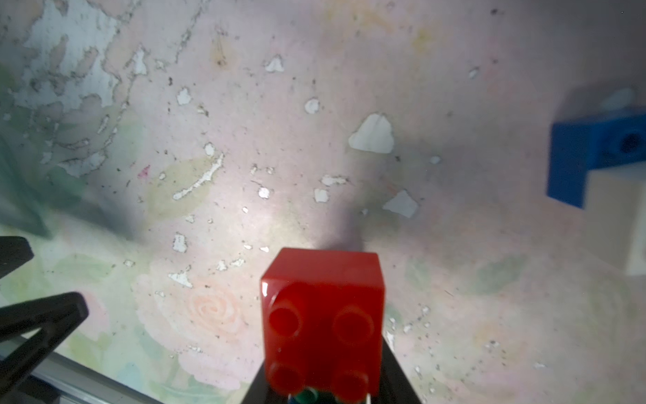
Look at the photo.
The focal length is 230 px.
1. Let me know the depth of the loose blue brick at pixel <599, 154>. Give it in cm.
8.6 cm
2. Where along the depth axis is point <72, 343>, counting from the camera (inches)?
7.1 in
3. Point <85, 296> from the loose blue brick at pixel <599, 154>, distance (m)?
0.292 m
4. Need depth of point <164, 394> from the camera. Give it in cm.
18.5 cm
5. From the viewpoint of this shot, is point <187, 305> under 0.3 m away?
yep
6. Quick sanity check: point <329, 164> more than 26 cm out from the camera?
nope
